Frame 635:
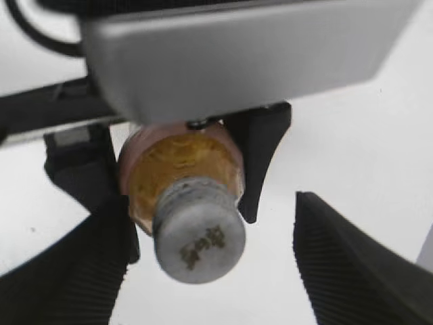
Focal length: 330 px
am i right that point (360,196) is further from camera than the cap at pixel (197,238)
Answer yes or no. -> Yes
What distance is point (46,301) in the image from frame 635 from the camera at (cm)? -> 6.2
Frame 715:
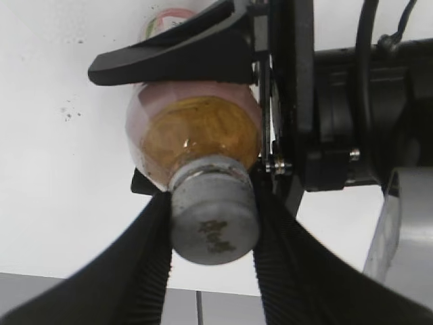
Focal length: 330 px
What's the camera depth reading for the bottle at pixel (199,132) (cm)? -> 12.4
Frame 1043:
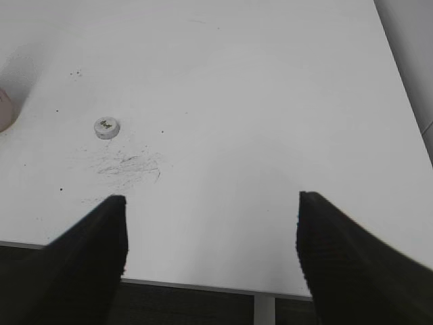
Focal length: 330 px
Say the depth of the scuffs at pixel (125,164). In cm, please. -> 40.5
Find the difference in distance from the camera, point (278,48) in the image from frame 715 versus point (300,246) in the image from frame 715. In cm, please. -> 4.8
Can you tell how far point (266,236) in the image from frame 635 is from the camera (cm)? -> 37.6
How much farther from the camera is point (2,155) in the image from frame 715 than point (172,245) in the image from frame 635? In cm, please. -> 23.2
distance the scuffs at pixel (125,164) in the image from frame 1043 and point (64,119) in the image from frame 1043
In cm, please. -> 11.3
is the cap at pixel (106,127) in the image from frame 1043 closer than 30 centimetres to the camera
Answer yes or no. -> No
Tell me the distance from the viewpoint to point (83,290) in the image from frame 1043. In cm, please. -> 8.3
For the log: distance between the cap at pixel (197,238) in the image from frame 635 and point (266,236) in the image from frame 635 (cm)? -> 28.8
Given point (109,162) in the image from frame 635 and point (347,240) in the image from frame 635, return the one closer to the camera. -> point (347,240) in the image from frame 635
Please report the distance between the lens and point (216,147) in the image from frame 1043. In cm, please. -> 42.3
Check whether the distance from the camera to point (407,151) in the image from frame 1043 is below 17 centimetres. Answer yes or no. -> No
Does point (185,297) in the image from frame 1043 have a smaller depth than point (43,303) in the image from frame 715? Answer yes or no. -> No
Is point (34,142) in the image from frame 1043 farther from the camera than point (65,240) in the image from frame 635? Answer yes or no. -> Yes
